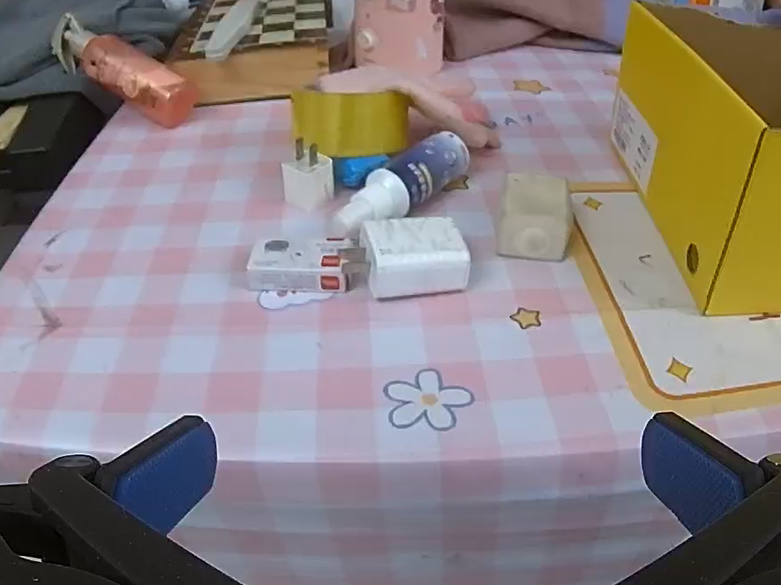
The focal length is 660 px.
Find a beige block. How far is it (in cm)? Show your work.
Position in the image: (535, 218)
Edges: (499, 212), (573, 222)
Apparent size = √((573 − 499)² + (222 − 212)²) = 75 px
Real size ≈ 4.2 cm
Distance = focal length × real size ÷ apparent size = 660 × 4.2 ÷ 75 = 37.0 cm
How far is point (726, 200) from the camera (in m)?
0.316
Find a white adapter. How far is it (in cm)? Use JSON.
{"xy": [416, 258], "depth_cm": 34.2}
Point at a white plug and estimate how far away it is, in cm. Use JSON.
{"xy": [307, 183], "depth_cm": 41.1}
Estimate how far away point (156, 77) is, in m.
0.494
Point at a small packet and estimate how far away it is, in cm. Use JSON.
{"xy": [301, 266], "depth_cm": 34.9}
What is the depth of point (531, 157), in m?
0.489
